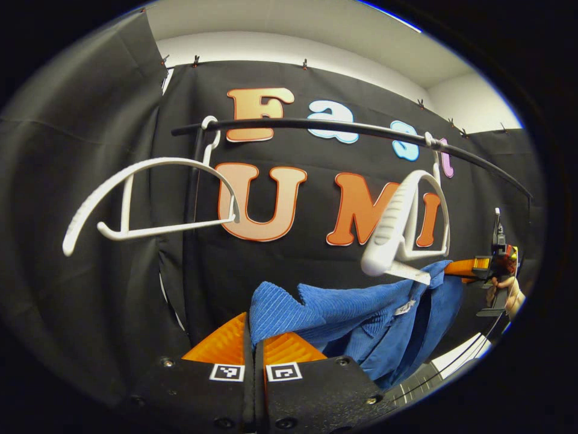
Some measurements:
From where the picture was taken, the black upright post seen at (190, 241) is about 26 centimeters away.
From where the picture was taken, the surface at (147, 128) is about 54 centimeters away.
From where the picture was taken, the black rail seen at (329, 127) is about 23 centimeters away.
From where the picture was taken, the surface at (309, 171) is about 69 centimeters away.
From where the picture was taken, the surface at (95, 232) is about 31 centimeters away.
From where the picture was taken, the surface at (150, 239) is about 60 centimeters away.
